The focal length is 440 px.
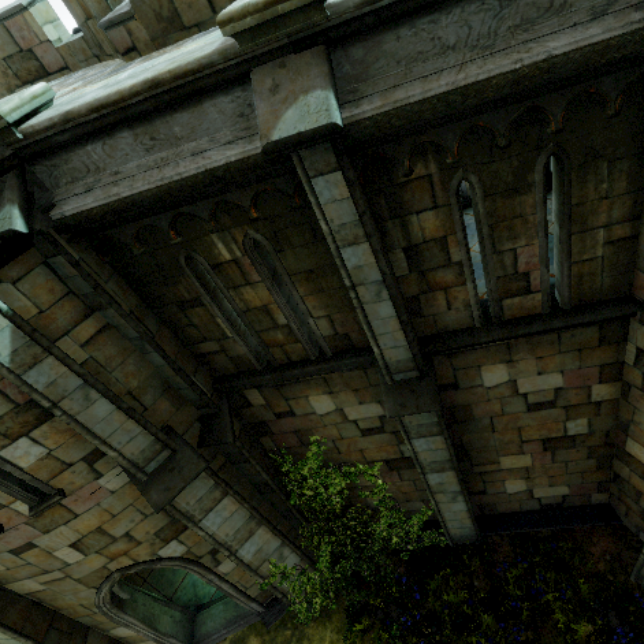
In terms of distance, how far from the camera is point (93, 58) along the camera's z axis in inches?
393

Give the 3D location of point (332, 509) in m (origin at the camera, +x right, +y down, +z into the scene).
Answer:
(0.28, 4.06, 9.55)

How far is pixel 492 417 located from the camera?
771 cm

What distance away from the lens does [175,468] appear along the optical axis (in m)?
7.37

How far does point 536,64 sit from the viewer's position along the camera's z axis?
3719mm

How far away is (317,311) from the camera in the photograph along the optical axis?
6.56 metres

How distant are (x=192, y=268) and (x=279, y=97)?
2.92 meters

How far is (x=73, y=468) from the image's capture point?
694cm

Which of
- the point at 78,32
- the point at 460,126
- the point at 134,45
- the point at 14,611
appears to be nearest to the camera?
the point at 460,126

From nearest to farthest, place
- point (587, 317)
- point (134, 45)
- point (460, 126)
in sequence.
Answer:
point (460, 126) < point (587, 317) < point (134, 45)

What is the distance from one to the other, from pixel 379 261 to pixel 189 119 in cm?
255

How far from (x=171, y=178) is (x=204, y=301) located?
212 cm

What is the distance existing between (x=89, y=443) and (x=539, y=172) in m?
7.17

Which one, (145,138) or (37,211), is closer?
(145,138)

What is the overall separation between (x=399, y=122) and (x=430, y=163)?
2.48ft

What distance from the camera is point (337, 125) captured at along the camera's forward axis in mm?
3808

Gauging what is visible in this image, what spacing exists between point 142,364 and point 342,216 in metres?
4.07

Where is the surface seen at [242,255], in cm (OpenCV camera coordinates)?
(-103, -90, 596)

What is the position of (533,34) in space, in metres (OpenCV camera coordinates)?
(1.89, -2.55, 3.70)

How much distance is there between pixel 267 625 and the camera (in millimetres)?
10346

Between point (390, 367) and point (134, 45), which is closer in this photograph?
point (390, 367)

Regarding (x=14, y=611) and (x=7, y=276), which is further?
(x=14, y=611)

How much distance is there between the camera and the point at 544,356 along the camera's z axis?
262 inches
